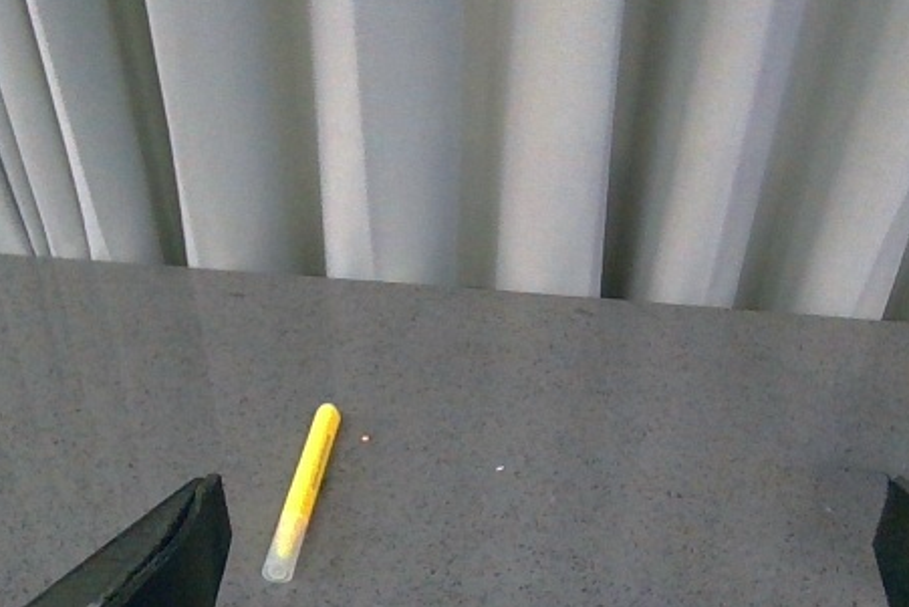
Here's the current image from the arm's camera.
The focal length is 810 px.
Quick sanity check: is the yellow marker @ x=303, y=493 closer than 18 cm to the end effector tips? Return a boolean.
False
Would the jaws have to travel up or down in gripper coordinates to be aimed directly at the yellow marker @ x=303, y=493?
Down
